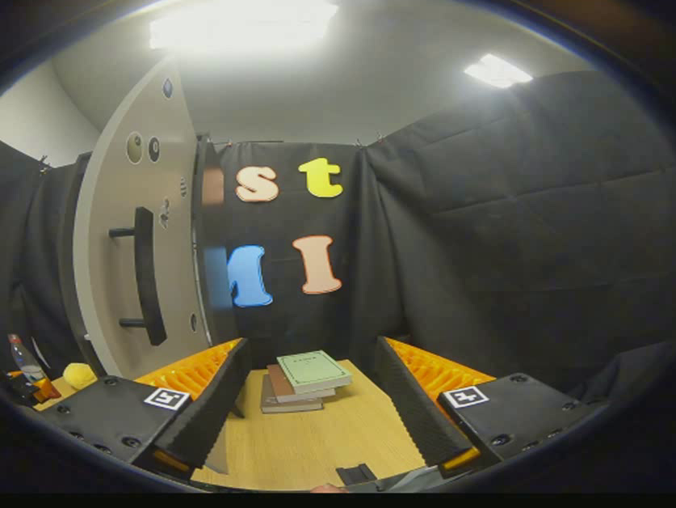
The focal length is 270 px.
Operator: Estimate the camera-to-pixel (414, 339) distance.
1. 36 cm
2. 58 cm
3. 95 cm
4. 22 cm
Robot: 3
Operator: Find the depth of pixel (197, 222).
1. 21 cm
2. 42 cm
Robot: 2
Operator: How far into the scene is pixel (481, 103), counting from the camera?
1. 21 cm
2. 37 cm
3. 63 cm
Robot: 3
